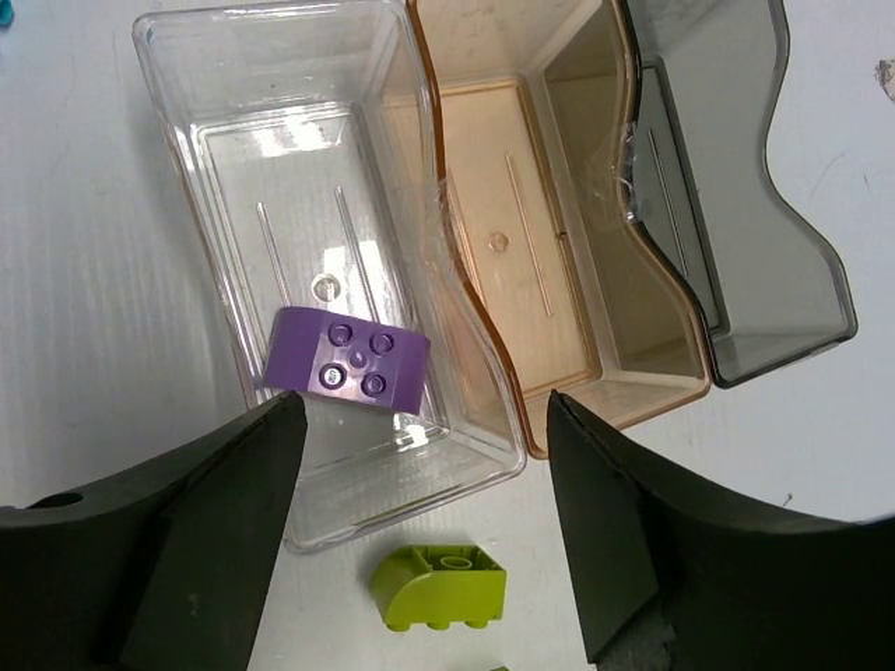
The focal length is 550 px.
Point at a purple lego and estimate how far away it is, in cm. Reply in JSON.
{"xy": [330, 355], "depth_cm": 20.5}
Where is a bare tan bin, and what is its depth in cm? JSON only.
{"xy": [597, 325], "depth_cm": 26.5}
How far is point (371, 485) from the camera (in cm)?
20.6
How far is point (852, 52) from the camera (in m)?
0.33
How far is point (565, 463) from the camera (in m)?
0.13
